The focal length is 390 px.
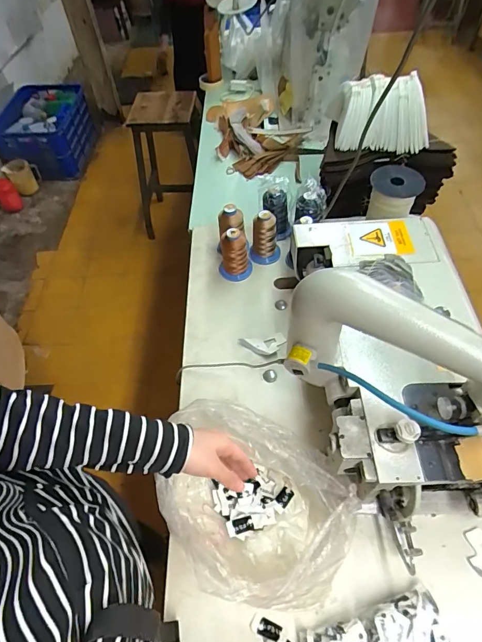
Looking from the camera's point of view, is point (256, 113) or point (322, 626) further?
point (256, 113)

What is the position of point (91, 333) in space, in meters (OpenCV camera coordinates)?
(-0.595, 0.050, 1.561)

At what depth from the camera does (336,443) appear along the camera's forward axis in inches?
19.68

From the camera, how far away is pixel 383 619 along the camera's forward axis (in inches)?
17.99

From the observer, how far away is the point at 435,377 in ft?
1.726

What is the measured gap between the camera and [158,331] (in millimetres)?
1584

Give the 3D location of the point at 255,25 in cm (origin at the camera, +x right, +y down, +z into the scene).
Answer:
(4.3, -87.6, 117.3)

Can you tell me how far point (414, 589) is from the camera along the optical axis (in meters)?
0.491

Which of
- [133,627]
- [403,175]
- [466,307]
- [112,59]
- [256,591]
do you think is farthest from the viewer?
[112,59]

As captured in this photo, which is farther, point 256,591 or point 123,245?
point 123,245

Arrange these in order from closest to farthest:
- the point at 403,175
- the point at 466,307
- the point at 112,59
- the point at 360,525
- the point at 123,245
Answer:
the point at 360,525
the point at 466,307
the point at 403,175
the point at 123,245
the point at 112,59

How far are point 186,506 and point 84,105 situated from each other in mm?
1977

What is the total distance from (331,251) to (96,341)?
116.5 centimetres

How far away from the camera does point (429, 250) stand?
0.649 meters

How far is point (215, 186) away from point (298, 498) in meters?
0.796

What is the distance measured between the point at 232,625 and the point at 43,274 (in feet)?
5.264

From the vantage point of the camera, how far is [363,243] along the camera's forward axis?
0.670m

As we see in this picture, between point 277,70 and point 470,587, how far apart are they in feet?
4.352

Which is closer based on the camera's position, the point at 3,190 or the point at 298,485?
the point at 298,485

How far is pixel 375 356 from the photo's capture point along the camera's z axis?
555mm

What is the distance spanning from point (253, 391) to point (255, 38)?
3.583 ft

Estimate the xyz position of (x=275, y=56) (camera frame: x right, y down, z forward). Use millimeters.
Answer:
(102, -788, 1180)

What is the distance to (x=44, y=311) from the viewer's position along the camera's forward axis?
163.2 cm
